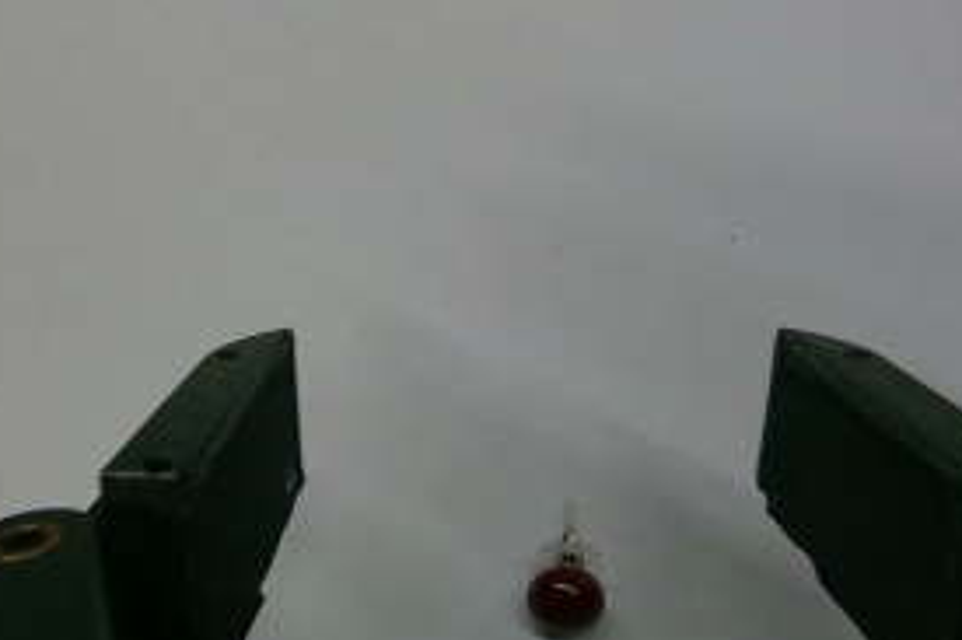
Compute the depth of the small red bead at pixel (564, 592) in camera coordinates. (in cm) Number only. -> 11
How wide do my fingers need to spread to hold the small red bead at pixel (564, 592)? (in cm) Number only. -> 1
